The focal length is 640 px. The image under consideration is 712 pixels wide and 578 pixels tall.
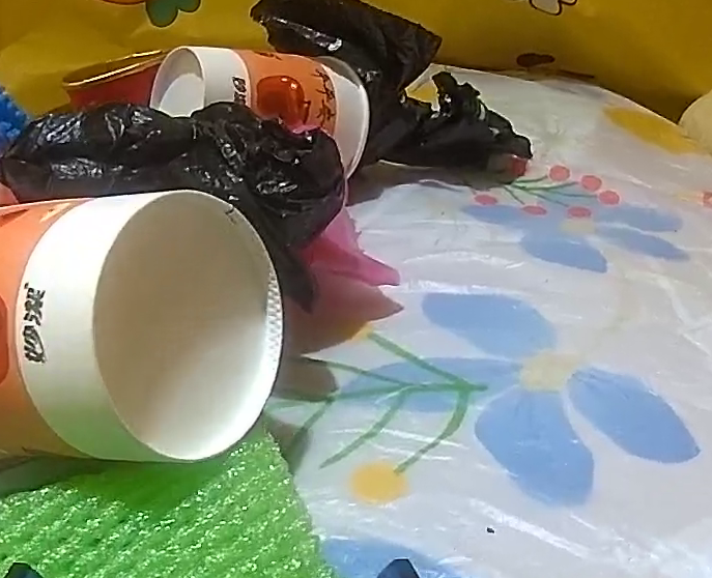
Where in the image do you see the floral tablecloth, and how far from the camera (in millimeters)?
[626, 470], 149 millimeters

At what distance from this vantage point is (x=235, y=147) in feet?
0.564

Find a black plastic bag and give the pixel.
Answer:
[191, 160]

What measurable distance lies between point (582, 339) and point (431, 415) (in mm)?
66

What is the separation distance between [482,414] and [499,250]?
105 millimetres

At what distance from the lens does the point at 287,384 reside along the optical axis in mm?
185

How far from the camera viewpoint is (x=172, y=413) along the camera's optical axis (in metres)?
0.117

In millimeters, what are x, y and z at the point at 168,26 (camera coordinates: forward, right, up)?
(515, -149, 237)

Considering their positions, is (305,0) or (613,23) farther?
(613,23)

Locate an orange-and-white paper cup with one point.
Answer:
[66,336]

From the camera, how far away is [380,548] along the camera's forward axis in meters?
0.131

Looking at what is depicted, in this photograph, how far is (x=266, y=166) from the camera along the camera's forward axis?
174 millimetres

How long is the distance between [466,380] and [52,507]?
0.390 feet

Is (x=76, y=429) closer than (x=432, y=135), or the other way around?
(x=76, y=429)

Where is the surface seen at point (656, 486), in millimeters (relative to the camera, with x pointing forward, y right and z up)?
(144, 78, -44)

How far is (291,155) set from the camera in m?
0.181

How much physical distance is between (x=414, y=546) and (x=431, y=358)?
0.236ft

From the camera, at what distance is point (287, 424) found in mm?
169

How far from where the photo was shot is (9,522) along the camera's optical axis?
0.353ft

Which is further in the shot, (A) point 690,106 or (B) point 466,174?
(A) point 690,106
